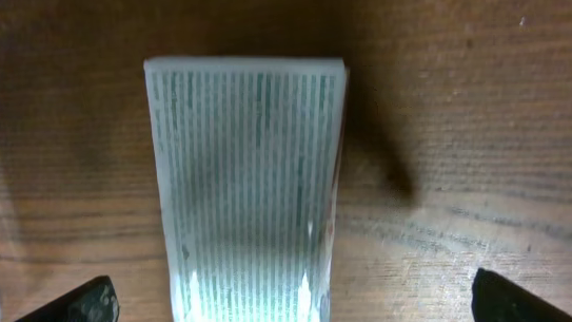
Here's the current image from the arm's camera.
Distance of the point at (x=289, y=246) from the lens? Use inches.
approx. 3.7 in
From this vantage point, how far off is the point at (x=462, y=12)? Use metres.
approx. 0.103 m
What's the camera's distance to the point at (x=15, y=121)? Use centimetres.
approx. 12.3 cm
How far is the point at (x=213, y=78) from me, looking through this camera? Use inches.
approx. 3.3 in
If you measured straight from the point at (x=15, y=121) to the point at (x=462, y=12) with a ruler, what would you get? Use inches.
approx. 6.2 in
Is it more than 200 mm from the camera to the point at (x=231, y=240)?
no
